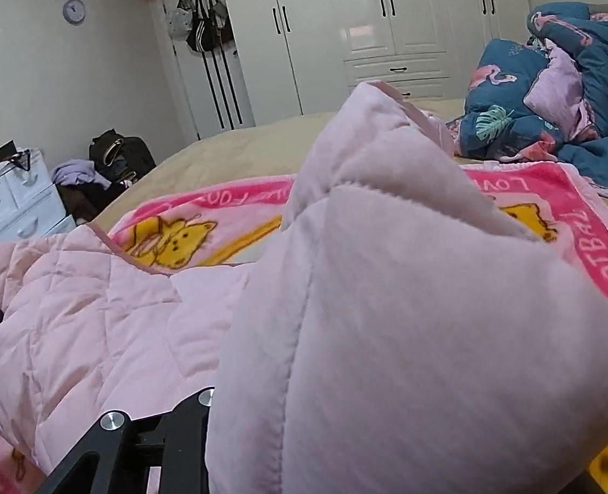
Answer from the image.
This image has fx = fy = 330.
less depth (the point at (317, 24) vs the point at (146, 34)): the point at (317, 24)
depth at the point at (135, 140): 2.1 m
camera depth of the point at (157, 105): 2.8 m
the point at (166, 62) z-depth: 2.9 m
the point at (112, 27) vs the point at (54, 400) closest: the point at (54, 400)
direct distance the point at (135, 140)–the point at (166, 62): 1.4 m
